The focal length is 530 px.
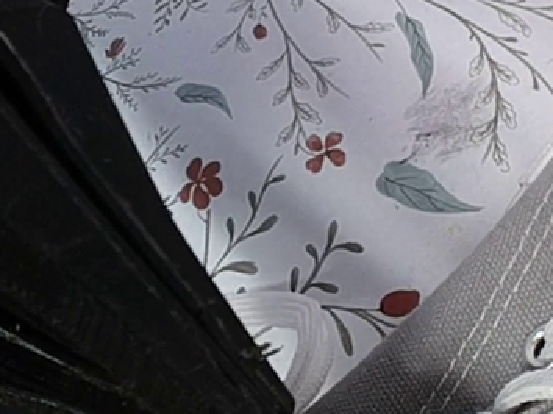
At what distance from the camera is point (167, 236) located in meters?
0.072

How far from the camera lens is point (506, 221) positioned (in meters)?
0.099

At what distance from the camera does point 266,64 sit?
191 millimetres

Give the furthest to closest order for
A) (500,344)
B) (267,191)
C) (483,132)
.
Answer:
(267,191)
(483,132)
(500,344)

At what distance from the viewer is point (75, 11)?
0.268 metres

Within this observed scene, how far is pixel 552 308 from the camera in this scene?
0.277 ft

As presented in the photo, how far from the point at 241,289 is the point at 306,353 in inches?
1.34

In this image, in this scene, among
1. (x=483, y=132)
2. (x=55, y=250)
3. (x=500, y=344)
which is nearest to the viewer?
(x=55, y=250)

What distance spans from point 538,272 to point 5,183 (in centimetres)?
8.7

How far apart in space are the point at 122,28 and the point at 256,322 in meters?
0.162

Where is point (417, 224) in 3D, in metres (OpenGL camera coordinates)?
(0.040, -0.005, -0.147)

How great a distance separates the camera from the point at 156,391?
6.5 cm

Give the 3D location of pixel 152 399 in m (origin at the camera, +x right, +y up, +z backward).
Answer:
(-0.016, -0.025, -0.066)

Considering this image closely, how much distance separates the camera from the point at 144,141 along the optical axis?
206 mm

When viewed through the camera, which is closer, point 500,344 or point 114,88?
point 500,344

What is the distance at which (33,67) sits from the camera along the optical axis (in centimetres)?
6.7

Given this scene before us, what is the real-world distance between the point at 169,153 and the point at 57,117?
0.428 ft

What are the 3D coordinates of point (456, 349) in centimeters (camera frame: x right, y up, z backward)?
(3.4, -2.6, -9.2)

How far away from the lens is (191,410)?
0.066 metres

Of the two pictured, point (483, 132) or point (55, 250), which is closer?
point (55, 250)

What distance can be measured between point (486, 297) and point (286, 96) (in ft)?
0.361

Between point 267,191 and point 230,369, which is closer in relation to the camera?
point 230,369
